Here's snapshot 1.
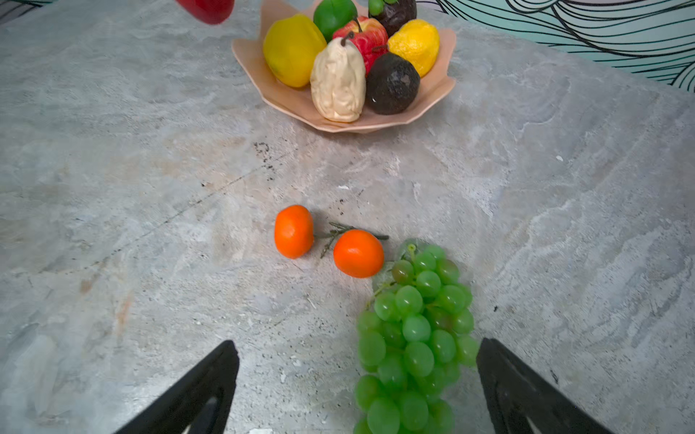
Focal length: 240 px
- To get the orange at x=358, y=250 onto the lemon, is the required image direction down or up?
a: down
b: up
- b: up
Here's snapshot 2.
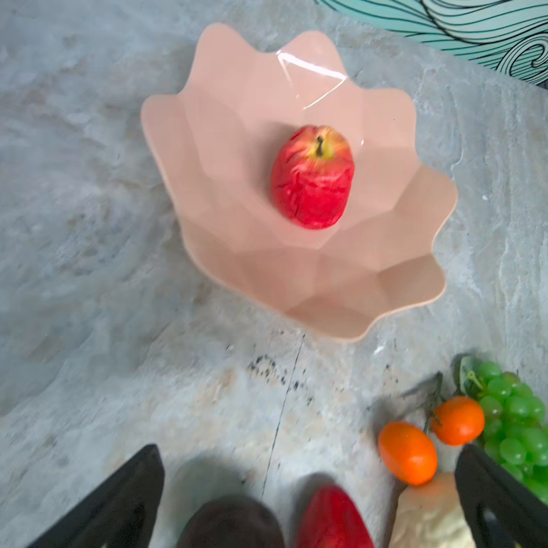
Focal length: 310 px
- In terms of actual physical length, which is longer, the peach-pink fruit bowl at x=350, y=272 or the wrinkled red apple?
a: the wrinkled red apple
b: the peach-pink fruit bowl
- b: the peach-pink fruit bowl
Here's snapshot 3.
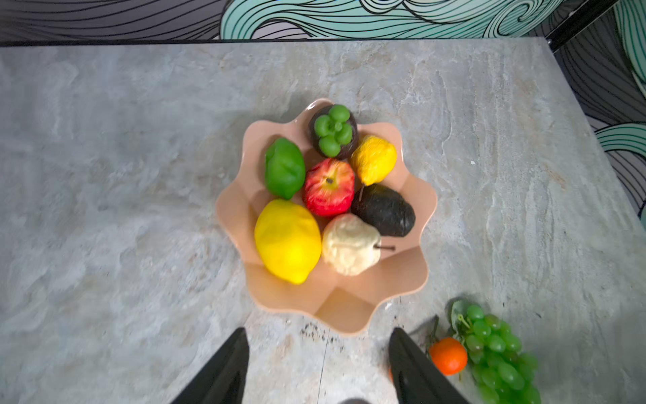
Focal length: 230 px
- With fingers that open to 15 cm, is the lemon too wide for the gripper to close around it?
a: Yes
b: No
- b: No
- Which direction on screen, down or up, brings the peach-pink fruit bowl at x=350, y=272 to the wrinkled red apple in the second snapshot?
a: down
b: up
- b: up
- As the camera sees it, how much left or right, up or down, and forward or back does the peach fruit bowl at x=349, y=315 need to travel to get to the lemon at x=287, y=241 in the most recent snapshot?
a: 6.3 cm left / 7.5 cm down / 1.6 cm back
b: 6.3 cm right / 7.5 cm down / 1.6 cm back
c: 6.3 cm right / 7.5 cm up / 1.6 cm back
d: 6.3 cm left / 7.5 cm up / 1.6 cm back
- d: 6.3 cm left / 7.5 cm up / 1.6 cm back
